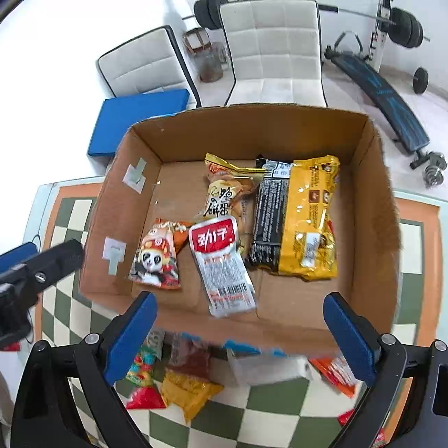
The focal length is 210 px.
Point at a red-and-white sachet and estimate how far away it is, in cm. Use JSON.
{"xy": [222, 265], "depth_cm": 27.3}
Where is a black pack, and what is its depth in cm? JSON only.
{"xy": [268, 213], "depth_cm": 26.5}
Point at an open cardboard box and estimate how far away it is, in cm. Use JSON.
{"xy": [241, 134], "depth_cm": 27.2}
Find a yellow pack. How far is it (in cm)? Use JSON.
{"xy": [313, 213], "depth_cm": 24.5}
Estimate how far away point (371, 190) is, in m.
0.214
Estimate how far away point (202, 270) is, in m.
0.280
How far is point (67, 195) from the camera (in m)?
0.441
